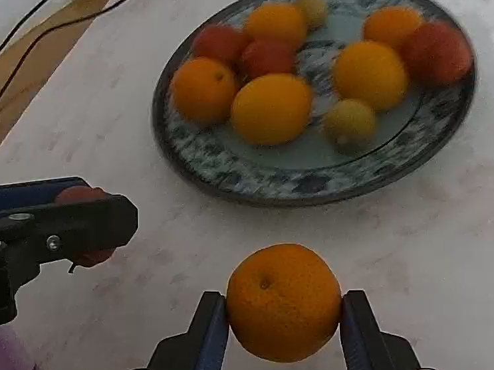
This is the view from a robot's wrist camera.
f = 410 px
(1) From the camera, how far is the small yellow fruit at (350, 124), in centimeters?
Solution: 17.1 cm.
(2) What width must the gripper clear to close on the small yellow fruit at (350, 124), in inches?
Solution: Something like 0.9 in.
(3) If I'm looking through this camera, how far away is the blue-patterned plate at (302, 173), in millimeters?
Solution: It's roughly 188 mm from the lens.
